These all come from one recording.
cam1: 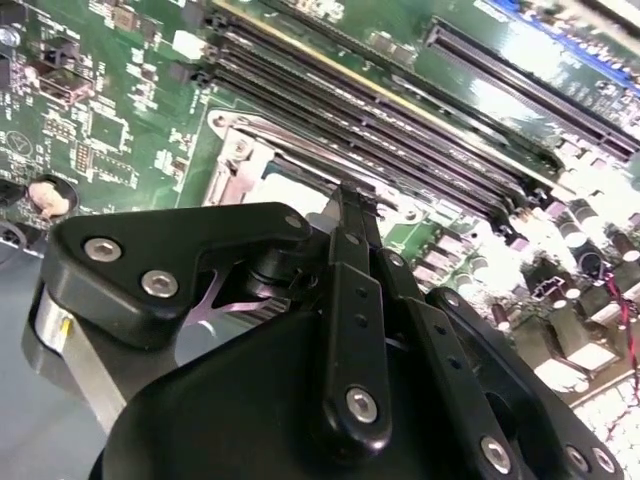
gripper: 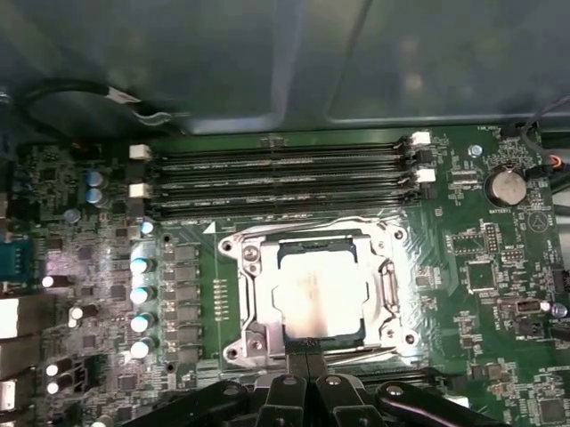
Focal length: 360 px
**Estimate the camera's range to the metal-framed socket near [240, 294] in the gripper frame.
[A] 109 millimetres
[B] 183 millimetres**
B

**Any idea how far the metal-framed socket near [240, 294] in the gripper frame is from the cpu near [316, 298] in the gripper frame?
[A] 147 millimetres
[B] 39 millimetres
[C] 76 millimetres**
B

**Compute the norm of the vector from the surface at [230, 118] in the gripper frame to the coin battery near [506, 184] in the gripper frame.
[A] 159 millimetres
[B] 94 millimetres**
A

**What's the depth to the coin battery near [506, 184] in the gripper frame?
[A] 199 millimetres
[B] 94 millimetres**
A

